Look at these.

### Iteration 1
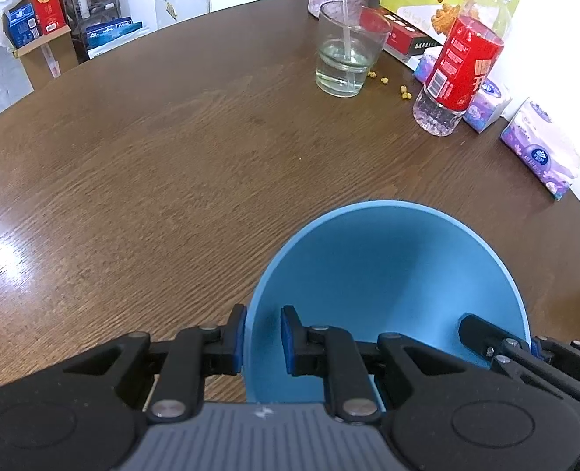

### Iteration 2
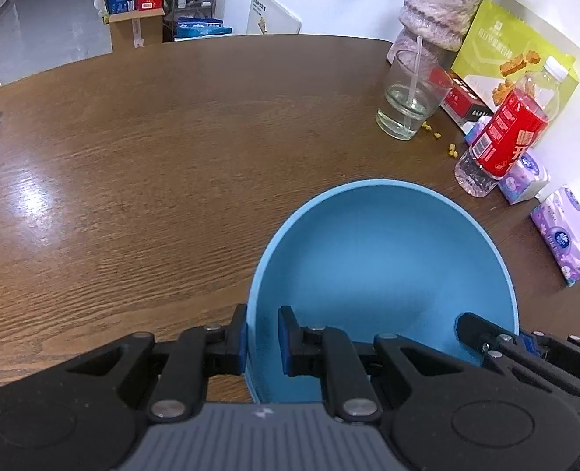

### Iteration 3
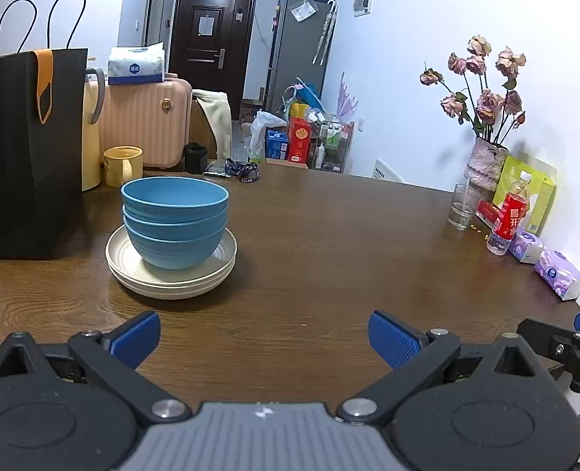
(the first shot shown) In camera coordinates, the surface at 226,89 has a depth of 37.8 centimetres.
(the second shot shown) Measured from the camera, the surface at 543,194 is 46.6 centimetres away.
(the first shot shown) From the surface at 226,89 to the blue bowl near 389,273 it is 30.7 centimetres.
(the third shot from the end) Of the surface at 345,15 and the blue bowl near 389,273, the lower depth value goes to the blue bowl near 389,273.
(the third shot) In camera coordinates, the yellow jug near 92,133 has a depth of 62.7 centimetres.
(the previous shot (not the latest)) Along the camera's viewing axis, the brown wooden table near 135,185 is 30.4 centimetres out.
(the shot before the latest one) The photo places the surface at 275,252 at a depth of 15.2 centimetres.
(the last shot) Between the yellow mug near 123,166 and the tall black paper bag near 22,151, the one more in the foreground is the tall black paper bag.
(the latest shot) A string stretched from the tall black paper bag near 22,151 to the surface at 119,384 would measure 47.5 centimetres.
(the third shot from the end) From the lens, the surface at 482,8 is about 23.9 centimetres away.
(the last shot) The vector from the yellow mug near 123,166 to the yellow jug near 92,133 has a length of 11.5 centimetres.
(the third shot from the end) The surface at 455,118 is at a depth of 36.6 centimetres.
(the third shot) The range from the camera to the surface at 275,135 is 242.5 centimetres.
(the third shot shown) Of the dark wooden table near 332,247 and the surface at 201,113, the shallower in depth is the dark wooden table near 332,247.
